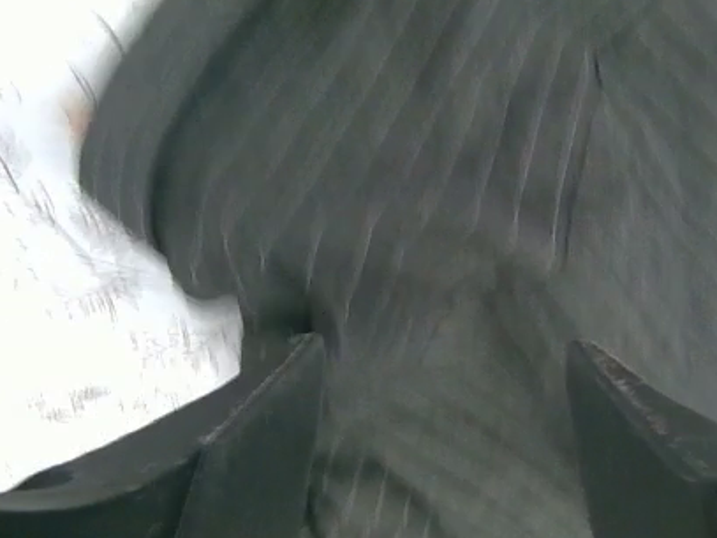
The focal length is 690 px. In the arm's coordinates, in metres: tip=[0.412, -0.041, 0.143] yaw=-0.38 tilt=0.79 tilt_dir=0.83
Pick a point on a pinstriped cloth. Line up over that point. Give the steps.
Pinstriped cloth: at (450, 120)
Going straight down, the gripper lands at: (356, 283)
Gap right in the picture ≈ 0.035 m
Gap up in the picture ≈ 0.055 m
Picture right, in the arm's axes = (cos(yaw), sin(yaw)) = (cos(-0.38), sin(-0.38)) = (0.929, -0.371)
Picture up, in the arm's axes = (-sin(yaw), cos(yaw)) = (0.371, 0.929)
Move = gap right * picture right + gap up * picture up = 0.035 * (0.929, -0.371) + 0.055 * (0.371, 0.929) = (0.053, 0.038) m
New position = tip + move = (0.412, -0.041) + (0.053, 0.038) = (0.465, -0.003) m
Distance to move = sqrt(0.053^2 + 0.038^2) = 0.065 m
Lined up to begin with (within 0.02 m)? 0.065 >= 0.02, so no
